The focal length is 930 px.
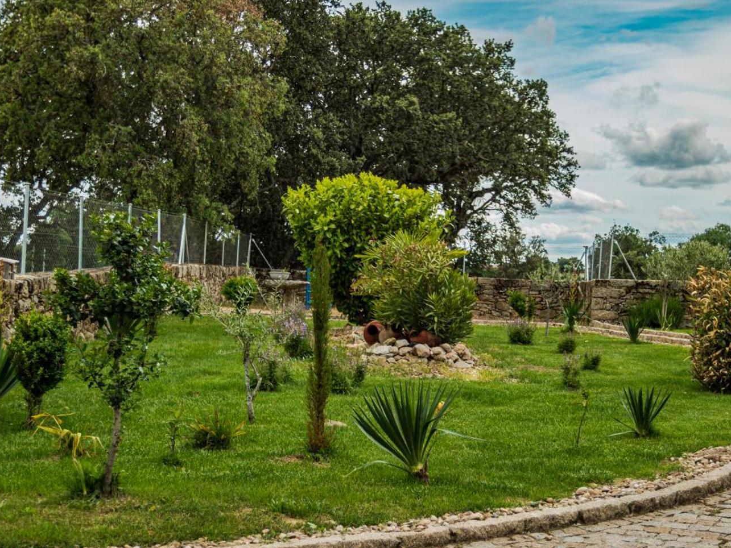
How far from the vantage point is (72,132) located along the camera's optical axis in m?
25.5

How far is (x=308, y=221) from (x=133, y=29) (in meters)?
8.39

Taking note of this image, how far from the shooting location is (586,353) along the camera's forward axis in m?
16.4

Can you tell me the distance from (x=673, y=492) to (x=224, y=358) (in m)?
9.09

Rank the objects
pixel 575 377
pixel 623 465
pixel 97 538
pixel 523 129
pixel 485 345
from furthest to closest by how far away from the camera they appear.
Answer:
pixel 523 129 > pixel 485 345 > pixel 575 377 > pixel 623 465 > pixel 97 538

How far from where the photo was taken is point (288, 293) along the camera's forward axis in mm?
31882

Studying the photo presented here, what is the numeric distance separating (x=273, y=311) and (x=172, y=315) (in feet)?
29.8

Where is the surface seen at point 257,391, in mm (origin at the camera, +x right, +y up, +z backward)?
(-1352, -1477, -11704)

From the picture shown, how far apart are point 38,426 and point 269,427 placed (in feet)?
7.64

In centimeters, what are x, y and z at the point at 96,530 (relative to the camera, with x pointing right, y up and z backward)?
(-165, -158, -575)

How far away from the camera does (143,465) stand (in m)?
7.54

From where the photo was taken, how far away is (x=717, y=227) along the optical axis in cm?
4998

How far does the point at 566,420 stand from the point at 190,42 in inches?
742

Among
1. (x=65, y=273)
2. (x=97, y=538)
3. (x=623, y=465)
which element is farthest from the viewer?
(x=623, y=465)

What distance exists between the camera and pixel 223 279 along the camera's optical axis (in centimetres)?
3022

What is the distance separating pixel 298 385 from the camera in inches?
496

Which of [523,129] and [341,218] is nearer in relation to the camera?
[341,218]

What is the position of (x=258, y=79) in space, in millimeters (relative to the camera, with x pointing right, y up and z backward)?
(-3291, 5983, -28606)

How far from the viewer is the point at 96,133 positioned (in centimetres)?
2480

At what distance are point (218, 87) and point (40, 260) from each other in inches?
447

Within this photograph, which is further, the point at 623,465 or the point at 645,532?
the point at 623,465

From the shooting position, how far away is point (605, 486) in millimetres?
7385

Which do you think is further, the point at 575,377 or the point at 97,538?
the point at 575,377
